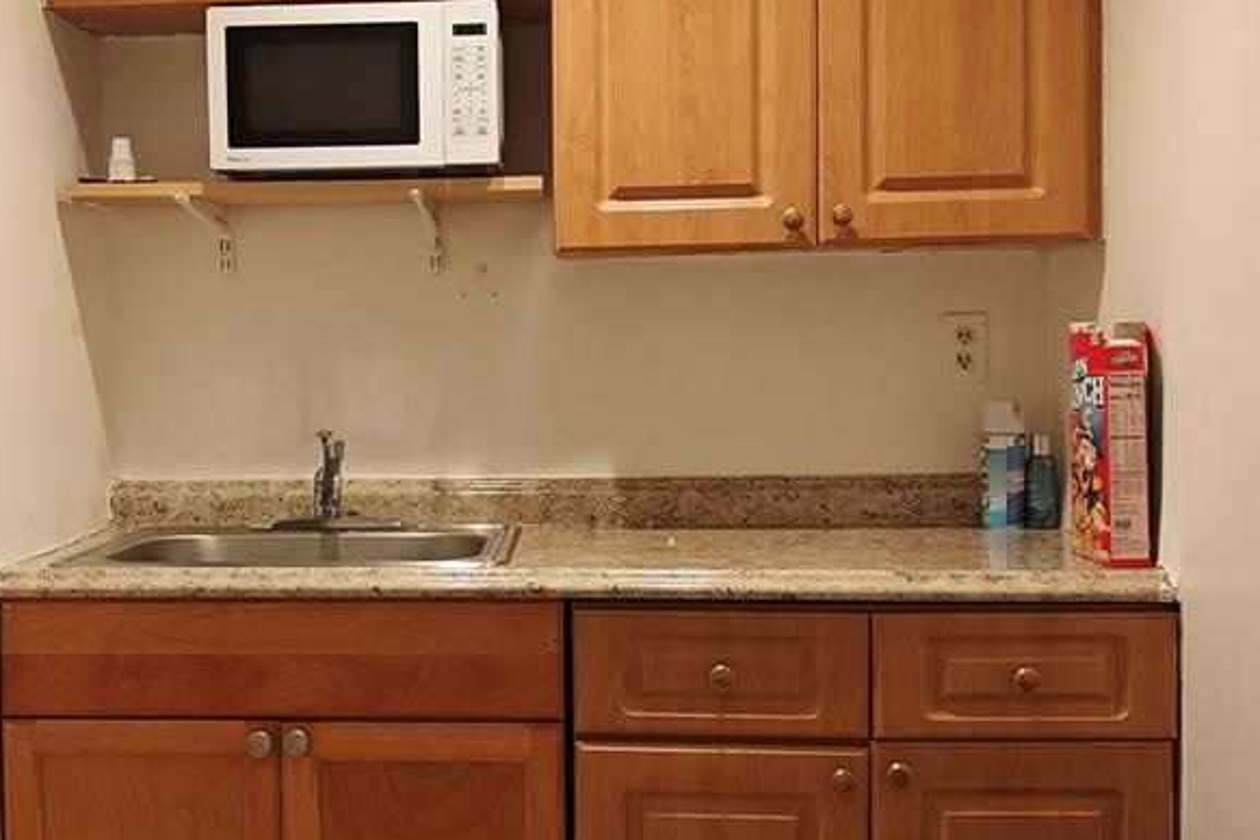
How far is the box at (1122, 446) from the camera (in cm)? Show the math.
Endpoints: (1120, 323), (1128, 569)
Real size: about 32.8 cm
Apparent size = sqrt((1128 - 1120)^2 + (569 - 323)^2) = 246 px
Focal length: about 1800 px
Distance from the camera = focal length * real size / apparent size = 1800 * 32.8 / 246 = 240.0 cm
